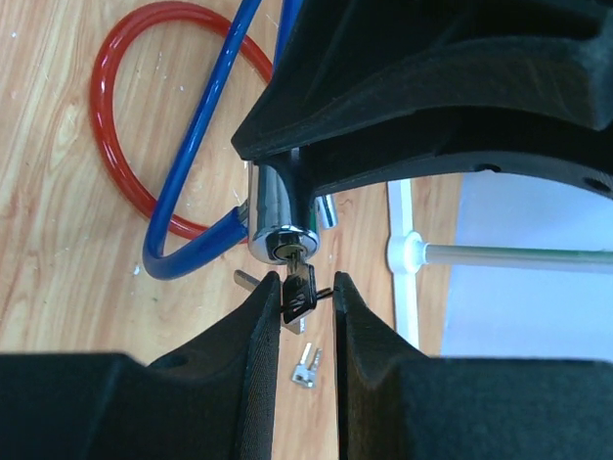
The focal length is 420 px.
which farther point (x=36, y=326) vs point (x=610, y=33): point (x=36, y=326)
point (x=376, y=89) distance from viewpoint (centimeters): 10.9
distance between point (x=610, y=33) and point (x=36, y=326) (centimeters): 28.5
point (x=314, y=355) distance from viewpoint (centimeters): 7.6
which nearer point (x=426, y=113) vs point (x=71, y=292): point (x=426, y=113)
